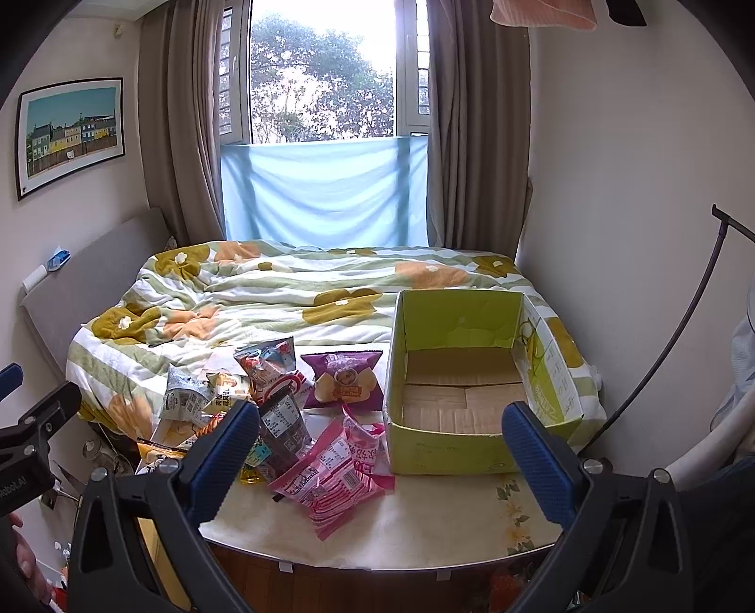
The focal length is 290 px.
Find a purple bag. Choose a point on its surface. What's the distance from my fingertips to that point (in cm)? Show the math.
Where the fingertips would meet: at (380, 401), depth ≈ 12.9 cm
Purple bag: at (344, 375), depth ≈ 42.0 cm
Ahead = object depth - fingertip depth = 42.0 - 12.9 = 29.1 cm
Right of the fingertips ≈ -5.1 cm
Down from the fingertips ≈ 4.3 cm
Distance = √(ahead² + right² + down²) = √(29.1² + (-5.1)² + 4.3²) = 29.9 cm
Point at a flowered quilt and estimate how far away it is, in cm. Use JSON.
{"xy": [197, 299], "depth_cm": 104.7}
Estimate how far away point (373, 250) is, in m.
1.397
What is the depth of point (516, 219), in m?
1.357
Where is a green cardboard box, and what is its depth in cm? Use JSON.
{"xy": [467, 352], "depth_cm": 54.2}
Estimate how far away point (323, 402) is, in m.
0.415
